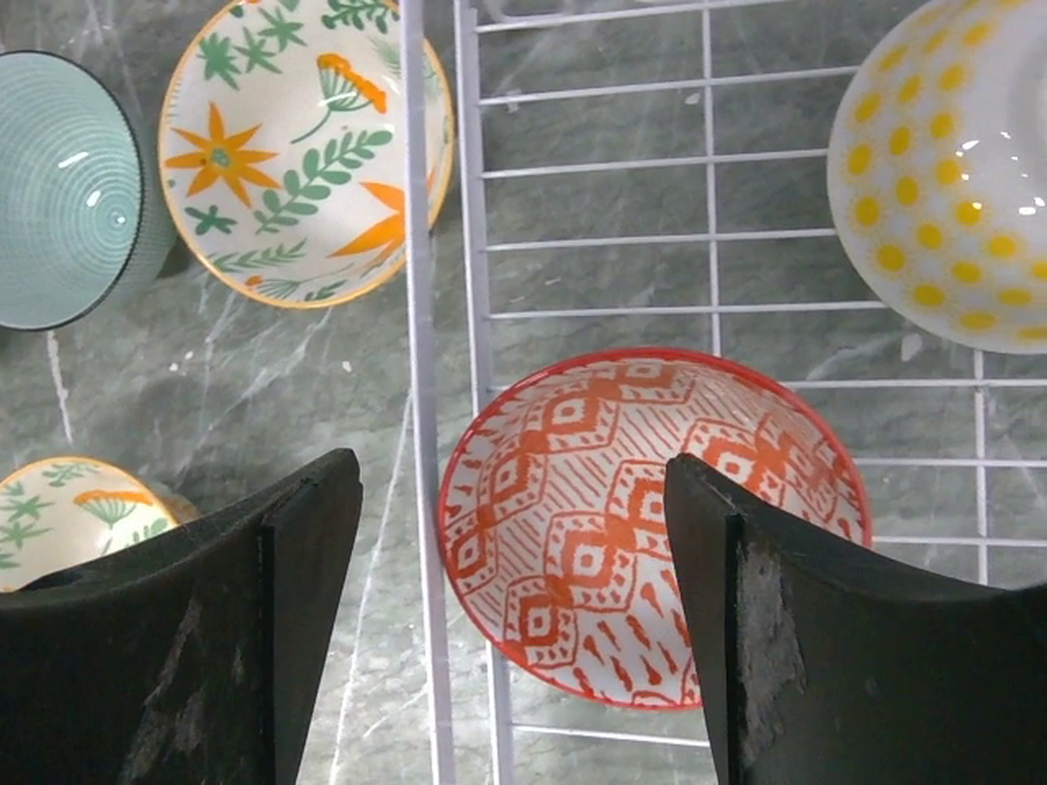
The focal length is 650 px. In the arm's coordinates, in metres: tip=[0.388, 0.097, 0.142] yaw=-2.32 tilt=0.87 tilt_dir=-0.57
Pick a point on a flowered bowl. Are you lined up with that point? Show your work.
Flowered bowl: at (71, 507)
Going straight down, the gripper lands at: (564, 434)
Error right in the image ≈ -0.242 m
Error up in the image ≈ -0.045 m
Image right, in the arm's axes = (cos(yaw), sin(yaw)) = (cos(-2.32), sin(-2.32)) = (-0.681, -0.732)
Image up, in the arm's axes = (-sin(yaw), cos(yaw)) = (0.732, -0.681)
Move = error right × image right + error up × image up = -0.242 × (-0.681, -0.732) + (-0.045) × (0.732, -0.681) = (0.132, 0.208) m
Goal = tip + move = (0.388, 0.097) + (0.132, 0.208) = (0.520, 0.305) m
Distance to move = √(0.132² + 0.208²) = 0.246 m
Lined up (within 0.02 m)? 0.246 ≥ 0.02, so no
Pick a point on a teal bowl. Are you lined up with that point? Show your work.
Teal bowl: at (89, 236)
Going straight down, the gripper lands at: (564, 434)
Error right in the image ≈ -0.235 m
Error up in the image ≈ 0.083 m
Image right, in the arm's axes = (cos(yaw), sin(yaw)) = (cos(-2.32), sin(-2.32)) = (-0.681, -0.732)
Image up, in the arm's axes = (-sin(yaw), cos(yaw)) = (0.732, -0.681)
Move = error right × image right + error up × image up = -0.235 × (-0.681, -0.732) + 0.083 × (0.732, -0.681) = (0.221, 0.115) m
Goal = tip + move = (0.388, 0.097) + (0.221, 0.115) = (0.609, 0.212) m
Distance to move = √(0.221² + 0.115²) = 0.249 m
Lined up (within 0.02 m)? 0.249 ≥ 0.02, so no
